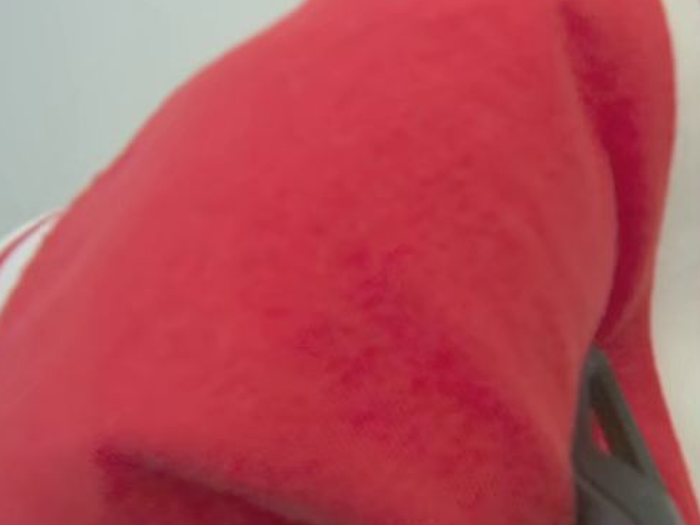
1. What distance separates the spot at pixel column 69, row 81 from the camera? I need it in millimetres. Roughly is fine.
Depth: 545 mm.
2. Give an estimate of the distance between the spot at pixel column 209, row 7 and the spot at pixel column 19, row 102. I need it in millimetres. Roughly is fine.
Straight line: 165 mm.
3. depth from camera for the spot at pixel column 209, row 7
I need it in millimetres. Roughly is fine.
Its depth is about 494 mm.
